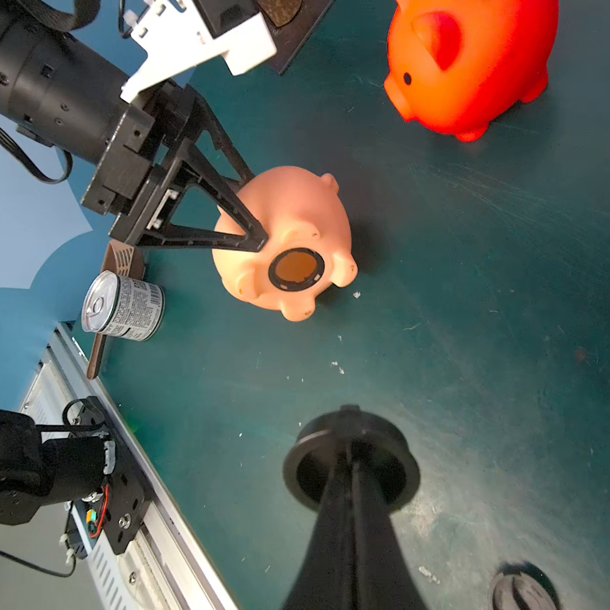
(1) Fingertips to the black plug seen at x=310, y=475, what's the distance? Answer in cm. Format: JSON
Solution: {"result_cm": 1.1}
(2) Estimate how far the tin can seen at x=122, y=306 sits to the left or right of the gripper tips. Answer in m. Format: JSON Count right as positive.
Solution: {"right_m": -0.272}
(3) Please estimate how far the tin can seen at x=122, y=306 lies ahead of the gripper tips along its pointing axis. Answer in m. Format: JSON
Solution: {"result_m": 0.302}
